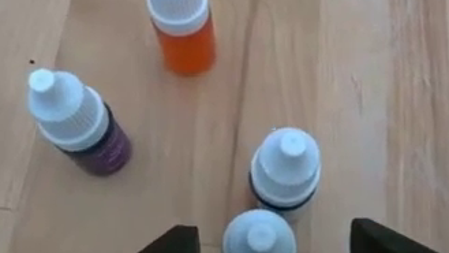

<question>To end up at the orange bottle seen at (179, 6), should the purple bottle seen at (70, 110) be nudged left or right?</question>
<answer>Right</answer>
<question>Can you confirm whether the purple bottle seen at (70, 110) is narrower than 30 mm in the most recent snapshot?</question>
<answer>Yes</answer>
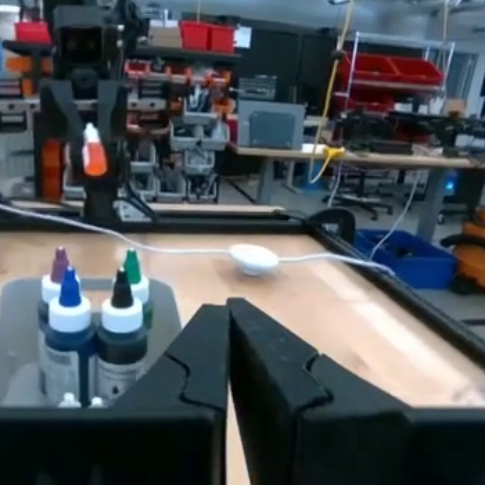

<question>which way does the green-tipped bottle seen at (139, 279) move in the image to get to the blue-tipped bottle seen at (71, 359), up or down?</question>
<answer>Down</answer>
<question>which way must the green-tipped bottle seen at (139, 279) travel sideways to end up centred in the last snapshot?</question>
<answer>Right</answer>
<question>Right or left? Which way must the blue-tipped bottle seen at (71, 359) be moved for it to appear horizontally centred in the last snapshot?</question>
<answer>Right</answer>
